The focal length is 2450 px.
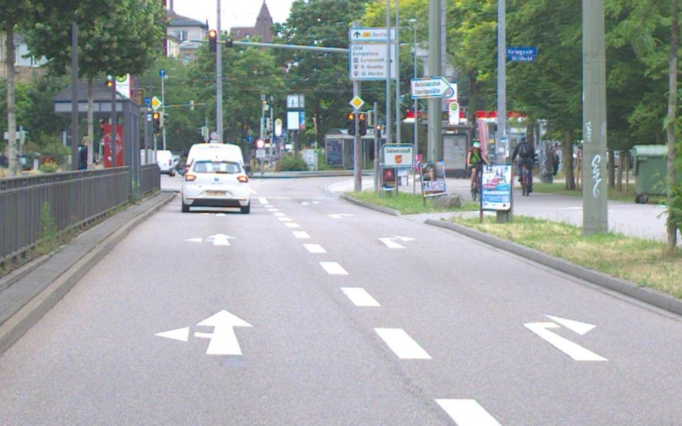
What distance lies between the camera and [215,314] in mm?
21646

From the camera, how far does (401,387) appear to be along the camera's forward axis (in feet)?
51.5

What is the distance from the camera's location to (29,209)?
2592 cm

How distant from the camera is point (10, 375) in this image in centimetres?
1579

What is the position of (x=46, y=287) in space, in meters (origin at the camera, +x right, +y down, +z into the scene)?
(-2.72, 0.69, 22.65)

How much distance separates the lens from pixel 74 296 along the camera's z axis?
76.0 feet

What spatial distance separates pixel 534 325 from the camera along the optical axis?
2117cm

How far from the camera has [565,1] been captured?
67635mm

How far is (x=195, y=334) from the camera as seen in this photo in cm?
1937

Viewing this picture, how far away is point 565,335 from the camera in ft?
66.1
